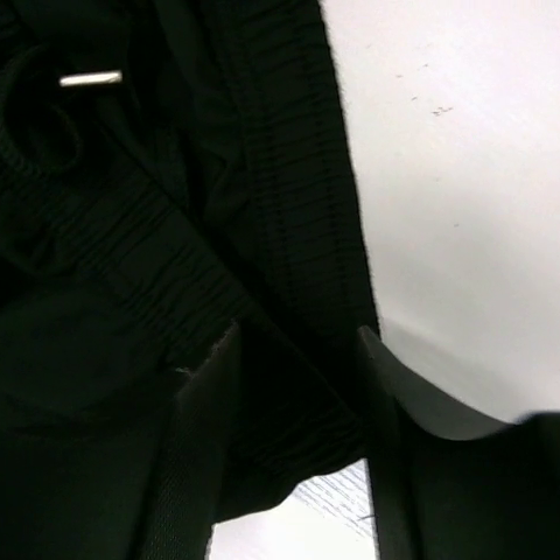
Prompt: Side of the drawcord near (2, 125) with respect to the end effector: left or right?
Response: That's left.

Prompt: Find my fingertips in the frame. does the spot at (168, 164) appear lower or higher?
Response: The spot at (168, 164) is higher in the frame.

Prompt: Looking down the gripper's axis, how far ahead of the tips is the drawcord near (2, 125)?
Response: 0.04 meters or so.

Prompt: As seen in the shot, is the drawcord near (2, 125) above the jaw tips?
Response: Yes.

